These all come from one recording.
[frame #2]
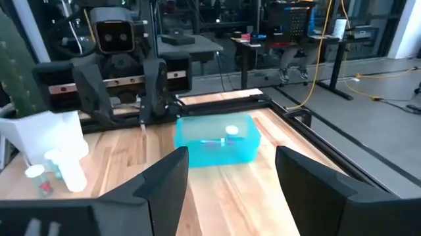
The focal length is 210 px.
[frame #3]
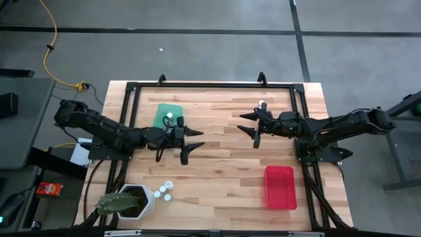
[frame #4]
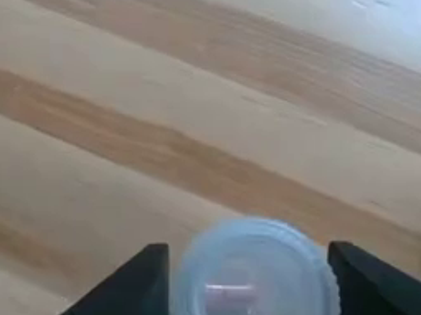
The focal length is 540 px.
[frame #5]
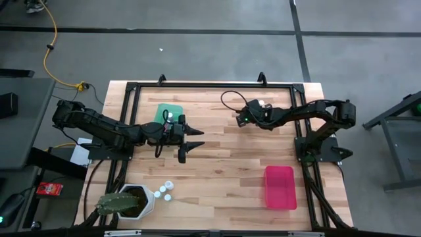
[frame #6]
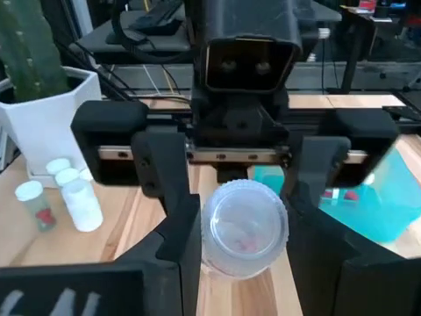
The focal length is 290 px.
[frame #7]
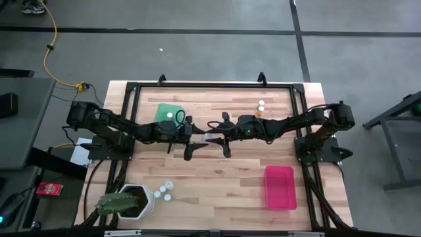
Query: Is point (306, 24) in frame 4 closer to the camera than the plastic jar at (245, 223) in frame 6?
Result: no
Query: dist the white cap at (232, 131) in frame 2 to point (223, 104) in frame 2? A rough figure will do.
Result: ~255 mm
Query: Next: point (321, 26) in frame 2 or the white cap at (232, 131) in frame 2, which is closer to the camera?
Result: the white cap at (232, 131) in frame 2
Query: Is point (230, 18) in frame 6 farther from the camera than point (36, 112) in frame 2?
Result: no
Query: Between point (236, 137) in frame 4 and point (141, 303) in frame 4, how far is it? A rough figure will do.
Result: ~102 mm
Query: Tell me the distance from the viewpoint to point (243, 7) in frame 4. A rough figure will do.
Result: ~194 mm
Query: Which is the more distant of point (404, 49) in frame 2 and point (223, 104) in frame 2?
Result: point (404, 49) in frame 2
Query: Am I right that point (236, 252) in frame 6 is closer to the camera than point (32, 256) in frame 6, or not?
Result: yes
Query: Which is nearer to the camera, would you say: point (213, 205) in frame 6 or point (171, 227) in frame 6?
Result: point (171, 227) in frame 6
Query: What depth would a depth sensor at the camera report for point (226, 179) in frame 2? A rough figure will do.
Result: ~427 mm
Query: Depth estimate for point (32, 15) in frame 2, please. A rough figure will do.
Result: ~2669 mm
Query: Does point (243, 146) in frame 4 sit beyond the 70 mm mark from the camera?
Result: yes
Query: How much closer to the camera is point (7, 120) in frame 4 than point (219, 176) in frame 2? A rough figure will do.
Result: 268 mm
